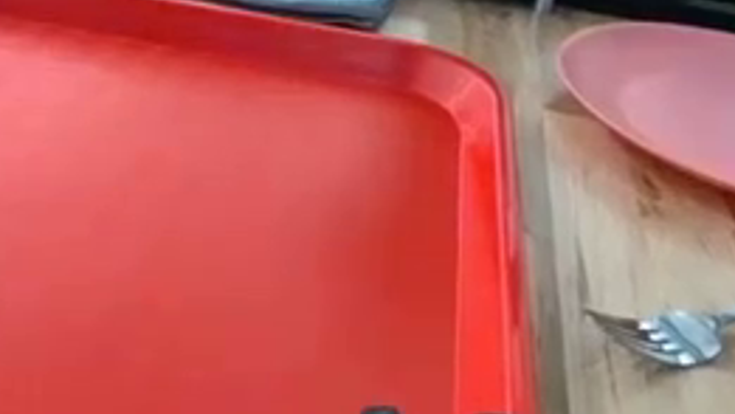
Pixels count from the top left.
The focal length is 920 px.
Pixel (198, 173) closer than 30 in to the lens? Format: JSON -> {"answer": true}
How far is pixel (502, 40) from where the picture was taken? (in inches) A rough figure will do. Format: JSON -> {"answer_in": 24}
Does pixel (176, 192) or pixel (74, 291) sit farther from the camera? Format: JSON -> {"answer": "pixel (176, 192)"}
